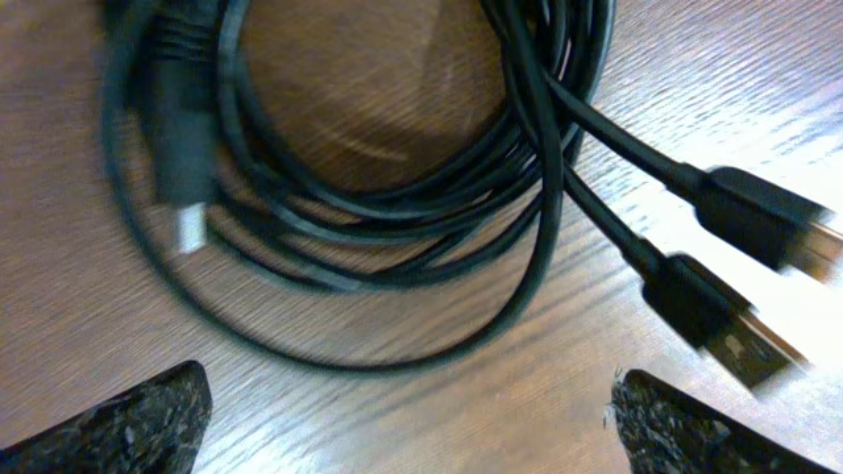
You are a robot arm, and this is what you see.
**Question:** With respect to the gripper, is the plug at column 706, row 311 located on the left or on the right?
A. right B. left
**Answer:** A. right

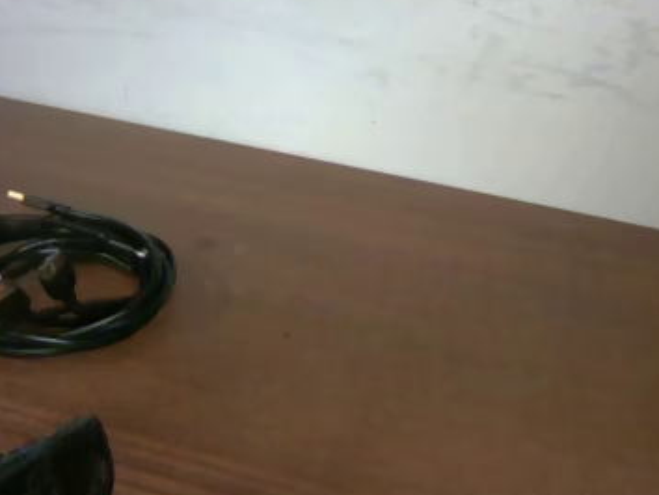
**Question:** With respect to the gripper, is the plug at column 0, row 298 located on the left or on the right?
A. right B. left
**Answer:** B. left

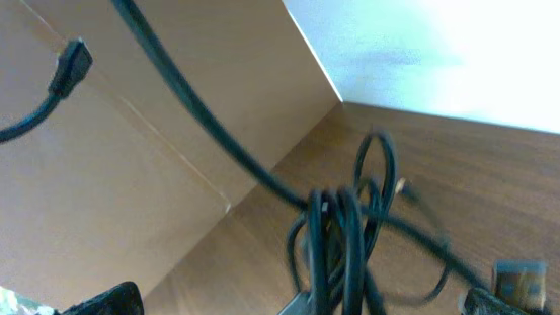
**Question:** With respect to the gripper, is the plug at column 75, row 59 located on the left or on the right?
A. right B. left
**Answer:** B. left

